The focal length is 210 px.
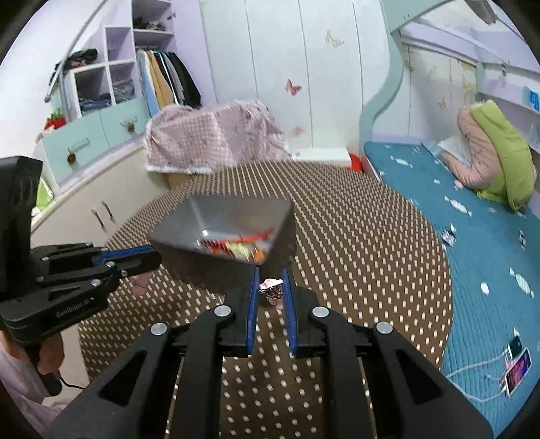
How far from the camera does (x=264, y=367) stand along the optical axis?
0.142 metres

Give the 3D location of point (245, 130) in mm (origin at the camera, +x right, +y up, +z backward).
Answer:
(-147, 546, -1184)

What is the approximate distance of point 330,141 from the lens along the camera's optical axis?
1.496 metres

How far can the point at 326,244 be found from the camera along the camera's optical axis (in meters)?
0.253

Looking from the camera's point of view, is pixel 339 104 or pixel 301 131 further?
pixel 301 131

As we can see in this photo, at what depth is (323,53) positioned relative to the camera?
108.8 cm

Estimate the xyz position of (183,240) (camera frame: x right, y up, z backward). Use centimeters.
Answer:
(-11.4, -2.6, -26.0)

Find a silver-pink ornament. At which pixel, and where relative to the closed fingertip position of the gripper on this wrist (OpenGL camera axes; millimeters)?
(272,289), offset (0, -7, 5)

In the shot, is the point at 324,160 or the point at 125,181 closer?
the point at 125,181

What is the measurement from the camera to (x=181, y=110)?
1.191m

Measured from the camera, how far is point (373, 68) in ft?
3.471

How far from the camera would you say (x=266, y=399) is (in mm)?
118

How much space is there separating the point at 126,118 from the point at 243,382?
4.277ft

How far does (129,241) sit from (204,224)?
16.9 cm

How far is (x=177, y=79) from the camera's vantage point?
112.5 centimetres

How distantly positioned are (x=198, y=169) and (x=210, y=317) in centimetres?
108.5

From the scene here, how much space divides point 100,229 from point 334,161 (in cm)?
140.7

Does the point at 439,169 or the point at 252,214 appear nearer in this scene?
the point at 252,214
